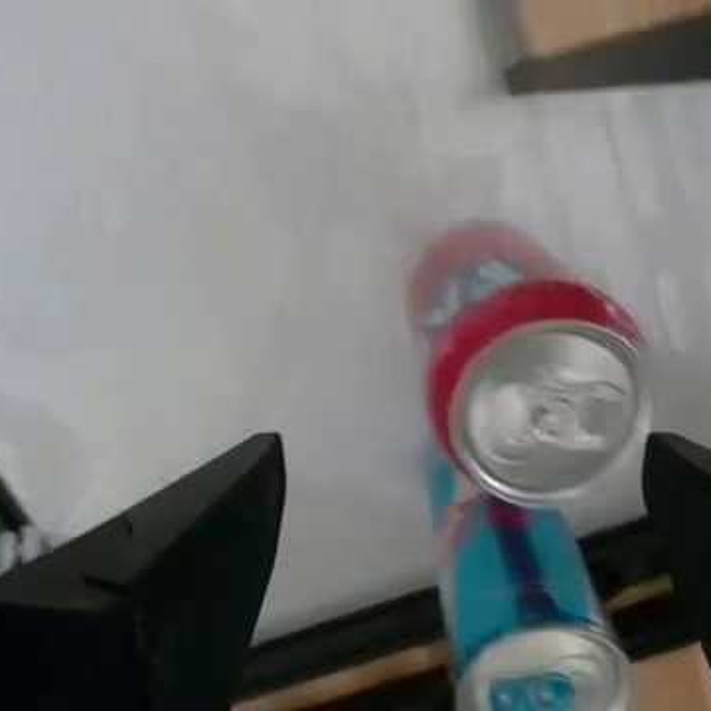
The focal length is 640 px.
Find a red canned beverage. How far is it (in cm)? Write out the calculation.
Pixel: (538, 388)
Edges: (448, 451), (586, 283)
Size in pixels = sqrt((586 - 448)^2 + (451 - 283)^2) = 217 px
True size ≈ 5.9 cm
Depth = focal length * true size / size in pixels = 640 * 5.9 / 217 = 17.4 cm
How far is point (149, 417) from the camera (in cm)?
29.5
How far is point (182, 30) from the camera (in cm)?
24.0
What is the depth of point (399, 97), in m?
0.252
